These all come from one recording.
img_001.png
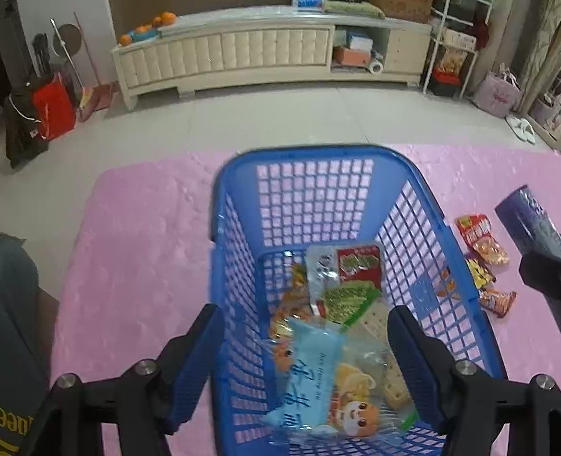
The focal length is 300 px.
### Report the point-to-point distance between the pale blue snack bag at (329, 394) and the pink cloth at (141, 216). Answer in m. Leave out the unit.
0.293

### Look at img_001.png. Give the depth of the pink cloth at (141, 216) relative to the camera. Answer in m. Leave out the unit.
0.337

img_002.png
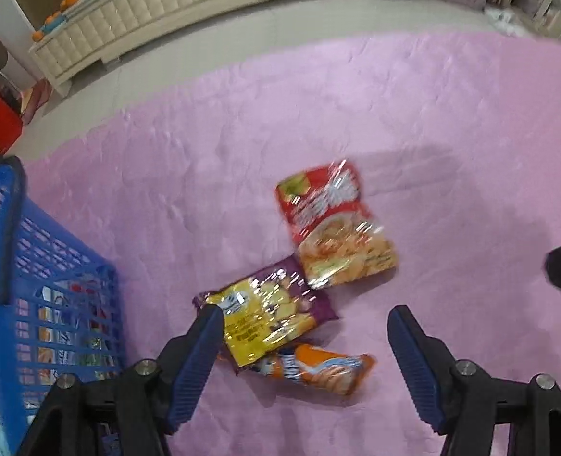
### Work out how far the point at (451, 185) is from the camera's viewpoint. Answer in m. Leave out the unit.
0.186

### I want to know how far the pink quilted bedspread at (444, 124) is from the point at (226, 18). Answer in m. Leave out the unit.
1.185

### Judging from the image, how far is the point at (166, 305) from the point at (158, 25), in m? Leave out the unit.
1.232

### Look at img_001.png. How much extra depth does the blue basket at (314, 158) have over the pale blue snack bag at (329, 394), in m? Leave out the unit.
0.078

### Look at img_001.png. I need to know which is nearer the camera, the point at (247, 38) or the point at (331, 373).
point at (331, 373)

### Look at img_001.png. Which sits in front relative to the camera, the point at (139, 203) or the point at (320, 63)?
point at (139, 203)

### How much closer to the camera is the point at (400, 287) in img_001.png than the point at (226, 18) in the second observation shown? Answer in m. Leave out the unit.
0.762

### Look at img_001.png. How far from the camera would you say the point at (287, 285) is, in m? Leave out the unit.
0.281

